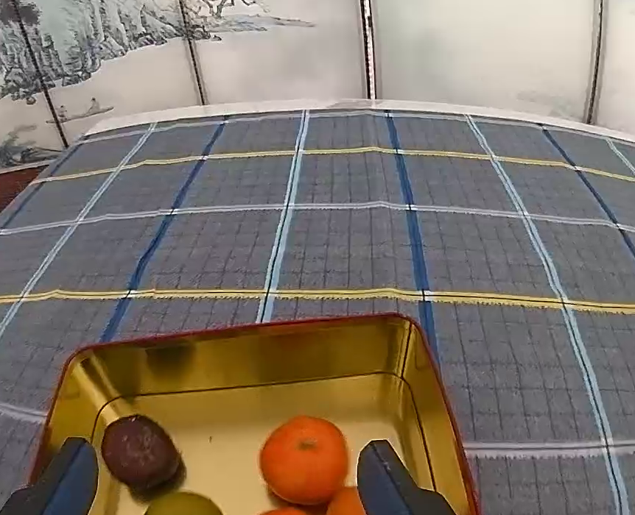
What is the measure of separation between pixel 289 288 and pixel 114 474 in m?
0.167

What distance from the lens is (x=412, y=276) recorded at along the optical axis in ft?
1.009

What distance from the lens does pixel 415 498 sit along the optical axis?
8.5 centimetres

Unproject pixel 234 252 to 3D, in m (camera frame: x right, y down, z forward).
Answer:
(-0.062, -0.004, 0.336)

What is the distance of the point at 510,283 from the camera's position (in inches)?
11.81

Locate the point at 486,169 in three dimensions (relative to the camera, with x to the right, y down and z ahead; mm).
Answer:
(173, -92, 432)

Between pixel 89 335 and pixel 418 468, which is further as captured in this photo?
pixel 89 335

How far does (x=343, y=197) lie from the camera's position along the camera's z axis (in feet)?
1.287

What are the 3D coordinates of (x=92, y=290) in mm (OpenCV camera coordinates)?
(-169, 22, 311)

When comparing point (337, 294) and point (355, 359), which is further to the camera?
point (337, 294)

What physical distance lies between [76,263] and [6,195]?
1440mm

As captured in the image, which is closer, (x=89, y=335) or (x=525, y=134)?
(x=89, y=335)

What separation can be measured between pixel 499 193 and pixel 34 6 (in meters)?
1.269

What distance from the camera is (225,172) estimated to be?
444 mm

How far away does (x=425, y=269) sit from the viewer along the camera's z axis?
313 millimetres

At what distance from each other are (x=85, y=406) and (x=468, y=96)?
91.1cm

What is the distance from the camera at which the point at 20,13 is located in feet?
3.161

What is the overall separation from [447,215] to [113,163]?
0.376 m

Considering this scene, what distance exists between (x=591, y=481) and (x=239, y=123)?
0.519 meters

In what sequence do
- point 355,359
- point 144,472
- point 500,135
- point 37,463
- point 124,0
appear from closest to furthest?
point 37,463 < point 144,472 < point 355,359 < point 500,135 < point 124,0

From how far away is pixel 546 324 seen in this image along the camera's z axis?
269 mm

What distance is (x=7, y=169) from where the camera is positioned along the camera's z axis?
1318 mm

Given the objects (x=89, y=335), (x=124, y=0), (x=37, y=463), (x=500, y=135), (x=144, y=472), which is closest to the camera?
(x=37, y=463)
